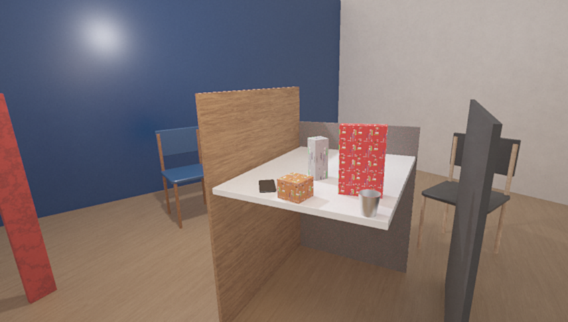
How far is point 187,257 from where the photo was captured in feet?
7.239

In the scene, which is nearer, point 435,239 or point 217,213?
point 217,213

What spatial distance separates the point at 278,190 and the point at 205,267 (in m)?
1.229

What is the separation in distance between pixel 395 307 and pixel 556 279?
1121 millimetres

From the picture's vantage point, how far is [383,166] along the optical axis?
1.115 metres

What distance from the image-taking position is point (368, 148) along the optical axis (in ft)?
3.661

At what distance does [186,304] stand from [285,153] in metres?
1.104

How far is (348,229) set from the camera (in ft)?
6.827

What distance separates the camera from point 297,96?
200.6 cm

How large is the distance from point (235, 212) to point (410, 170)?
0.939 metres

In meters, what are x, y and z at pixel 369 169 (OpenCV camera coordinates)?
(0.334, 0.033, 1.136)

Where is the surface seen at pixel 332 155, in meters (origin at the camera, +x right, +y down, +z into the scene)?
(0.307, -0.036, 1.836)

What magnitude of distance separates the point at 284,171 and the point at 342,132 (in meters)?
0.492

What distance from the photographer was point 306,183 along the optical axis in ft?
3.749

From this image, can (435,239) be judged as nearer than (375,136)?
No

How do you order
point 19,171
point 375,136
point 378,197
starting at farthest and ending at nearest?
point 19,171 > point 375,136 > point 378,197

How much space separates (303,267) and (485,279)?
1.182m

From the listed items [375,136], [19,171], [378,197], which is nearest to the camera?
[378,197]

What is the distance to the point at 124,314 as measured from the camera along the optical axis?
1673 mm

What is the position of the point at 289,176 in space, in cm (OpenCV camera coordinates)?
(2.1, 6.4, 118.6)

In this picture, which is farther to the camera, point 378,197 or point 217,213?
point 217,213

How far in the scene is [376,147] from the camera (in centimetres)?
110.5

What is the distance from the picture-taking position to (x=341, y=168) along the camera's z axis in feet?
3.842
